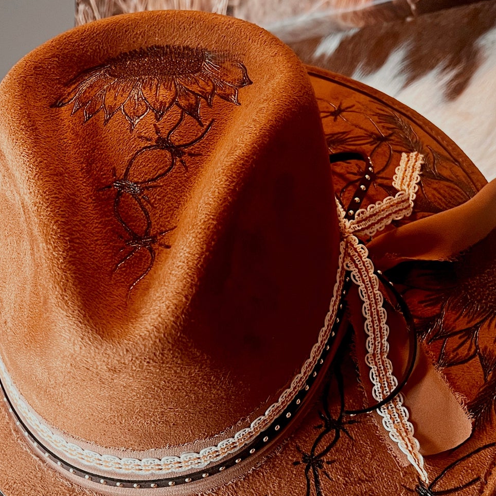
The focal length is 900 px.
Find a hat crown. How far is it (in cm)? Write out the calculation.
Pixel: (157, 228)
Edges: (139, 450), (173, 14)
Span in pixels = sqrt((173 - 139)**2 + (450 - 14)**2) = 437 px
Real span ~ 19.8 cm
Depth = focal length * real span / span in pixels = 900 * 19.8 / 437 = 40.8 cm
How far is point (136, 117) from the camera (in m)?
0.426
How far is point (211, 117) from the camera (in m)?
0.430
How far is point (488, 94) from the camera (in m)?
0.673
